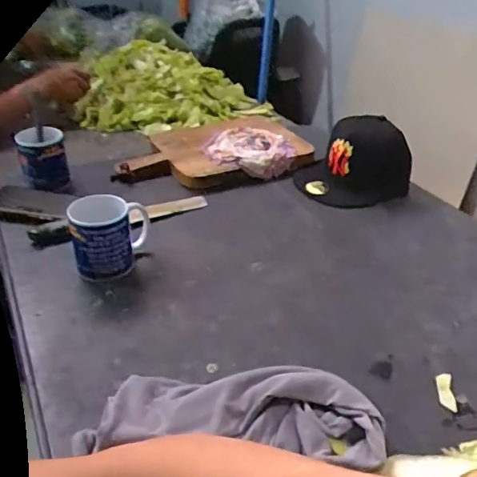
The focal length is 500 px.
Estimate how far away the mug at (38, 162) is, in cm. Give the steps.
Edges: (44, 126), (44, 191)
Actual span ≈ 11.4 cm
Apparent span = 191 - 126 = 65 px
Distance = focal length × actual span / apparent span = 500 × 11.4 / 65 = 87.7 cm
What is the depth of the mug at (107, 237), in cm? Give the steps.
Edges: (107, 194), (107, 279)
Actual span ≈ 12.1 cm
Apparent span = 279 - 194 = 85 px
Distance = focal length × actual span / apparent span = 500 × 12.1 / 85 = 71.2 cm
